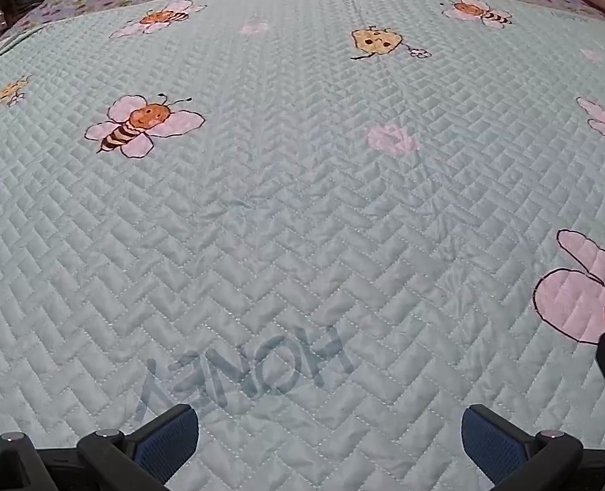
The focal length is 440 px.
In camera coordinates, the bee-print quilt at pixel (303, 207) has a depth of 34 centimetres.
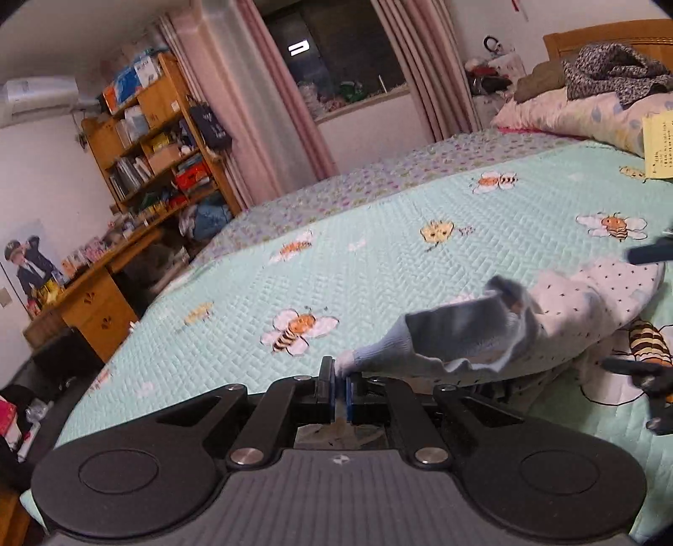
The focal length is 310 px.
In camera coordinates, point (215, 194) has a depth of 220 centimetres.
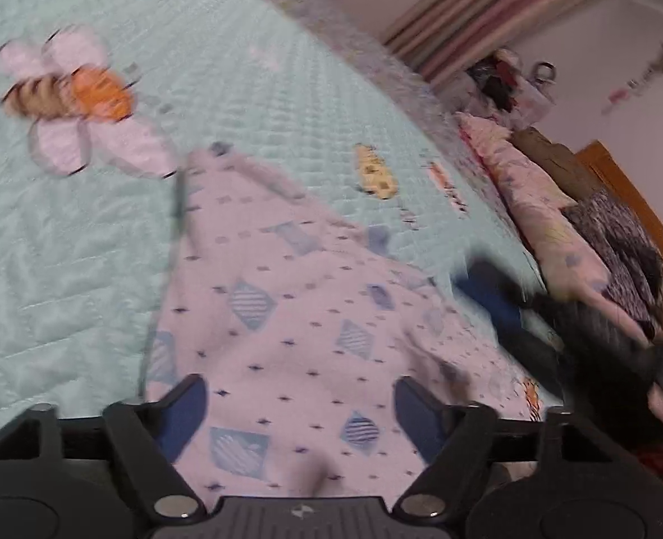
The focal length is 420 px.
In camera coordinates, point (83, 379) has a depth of 13 centimetres.
